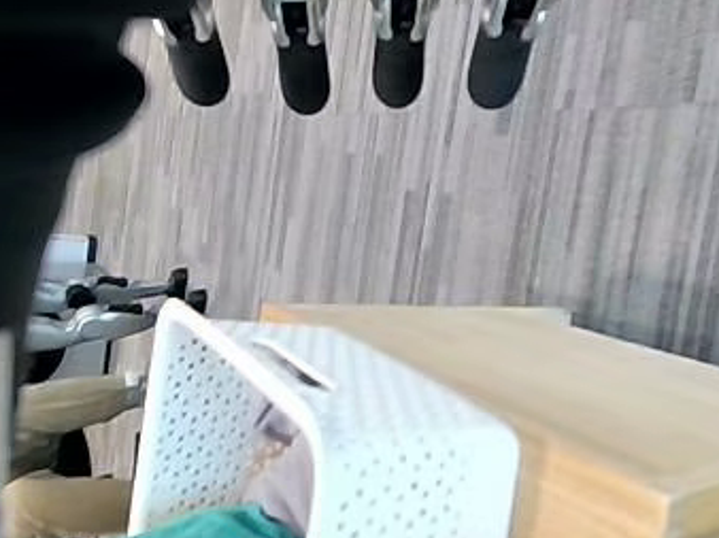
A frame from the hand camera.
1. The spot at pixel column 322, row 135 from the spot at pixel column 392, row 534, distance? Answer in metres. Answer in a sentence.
In the real scene, the spot at pixel column 322, row 135 and the spot at pixel column 392, row 534 are separated by 1.176 m, point to point.
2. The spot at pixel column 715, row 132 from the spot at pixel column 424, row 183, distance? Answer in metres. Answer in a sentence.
In the real scene, the spot at pixel column 715, row 132 and the spot at pixel column 424, row 183 are separated by 0.489 m, point to point.
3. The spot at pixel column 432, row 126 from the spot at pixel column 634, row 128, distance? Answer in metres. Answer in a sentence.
In the real scene, the spot at pixel column 432, row 126 and the spot at pixel column 634, row 128 are separated by 0.378 m, point to point.
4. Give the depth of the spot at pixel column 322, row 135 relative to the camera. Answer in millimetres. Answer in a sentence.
The spot at pixel column 322, row 135 has a depth from the camera of 1411 mm.
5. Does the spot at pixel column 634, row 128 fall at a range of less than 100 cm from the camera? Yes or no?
yes
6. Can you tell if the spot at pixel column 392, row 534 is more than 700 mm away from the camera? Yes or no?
no
